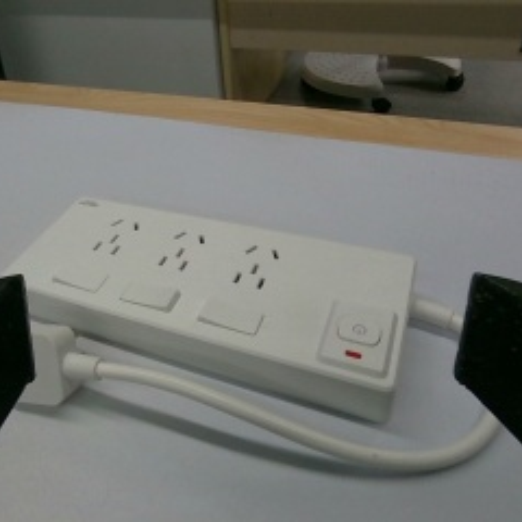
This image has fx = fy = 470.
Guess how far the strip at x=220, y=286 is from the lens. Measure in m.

0.241

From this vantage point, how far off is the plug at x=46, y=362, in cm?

21.0

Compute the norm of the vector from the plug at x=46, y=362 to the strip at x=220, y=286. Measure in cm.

9.1

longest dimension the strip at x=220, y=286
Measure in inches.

8.2

